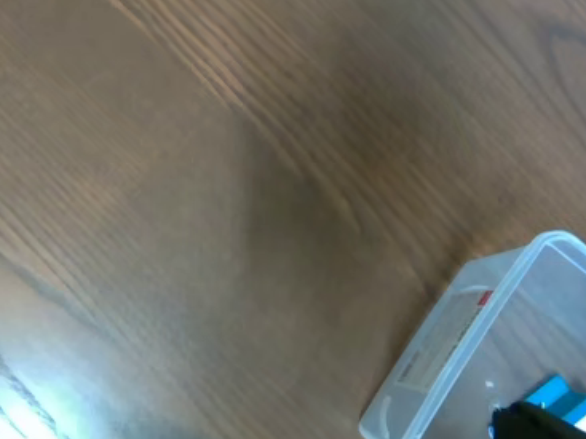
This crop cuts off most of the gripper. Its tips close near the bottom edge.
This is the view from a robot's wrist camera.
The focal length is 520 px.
(1) The container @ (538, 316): still ahead of the fingertips after they advance 20 inches in the direction they face?
Options: Yes | No
Solution: No
(2) Where does the container sit laterally compared with the fingertips?
Options: right 9.3 inches | left 9.3 inches
Solution: right 9.3 inches
